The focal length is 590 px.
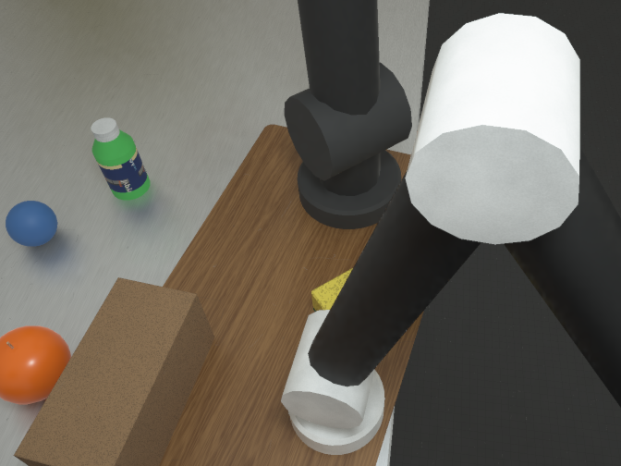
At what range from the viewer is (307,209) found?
74.9 cm

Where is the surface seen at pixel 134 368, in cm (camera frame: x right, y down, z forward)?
(-15.8, 12.2, 54.2)

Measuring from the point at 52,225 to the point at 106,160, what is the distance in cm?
10.3

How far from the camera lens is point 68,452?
0.50m

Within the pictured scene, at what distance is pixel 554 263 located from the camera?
279 millimetres

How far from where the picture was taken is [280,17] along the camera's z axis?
1.05m

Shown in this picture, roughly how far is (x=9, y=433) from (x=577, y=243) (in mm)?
581

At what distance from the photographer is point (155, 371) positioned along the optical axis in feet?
1.77

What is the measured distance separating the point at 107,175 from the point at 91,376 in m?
0.31

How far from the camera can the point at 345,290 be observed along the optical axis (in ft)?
1.33

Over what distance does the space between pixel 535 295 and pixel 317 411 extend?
1028 mm

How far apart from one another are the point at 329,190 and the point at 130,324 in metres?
0.29

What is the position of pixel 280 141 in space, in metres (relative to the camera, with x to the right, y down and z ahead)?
(-0.043, -0.132, 0.849)

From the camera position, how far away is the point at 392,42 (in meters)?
0.98

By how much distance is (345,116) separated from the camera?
0.63m

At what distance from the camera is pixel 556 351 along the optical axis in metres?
1.29

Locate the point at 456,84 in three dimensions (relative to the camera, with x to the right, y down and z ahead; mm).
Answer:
(62, -63, 247)

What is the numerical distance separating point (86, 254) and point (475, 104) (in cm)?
62.4
